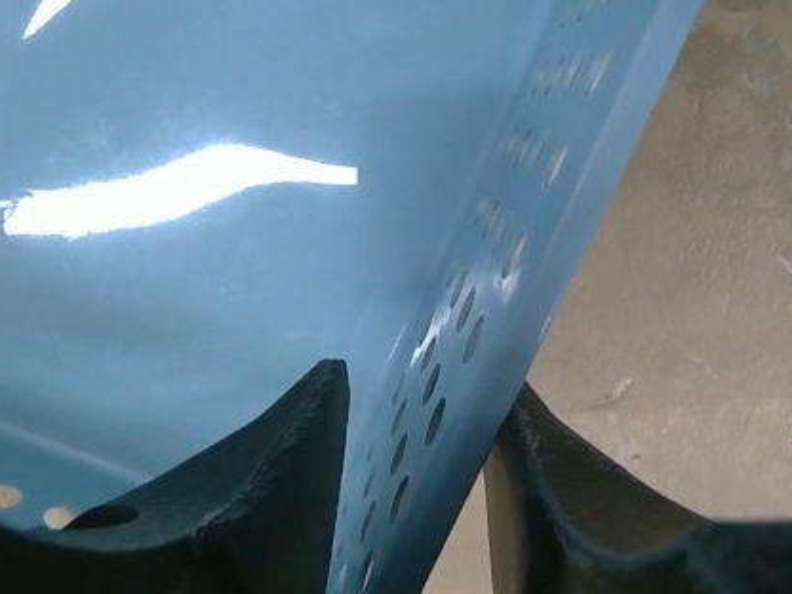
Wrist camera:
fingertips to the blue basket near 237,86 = 0.087 meters.
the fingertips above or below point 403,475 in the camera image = Above.
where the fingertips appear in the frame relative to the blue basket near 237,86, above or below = Below.
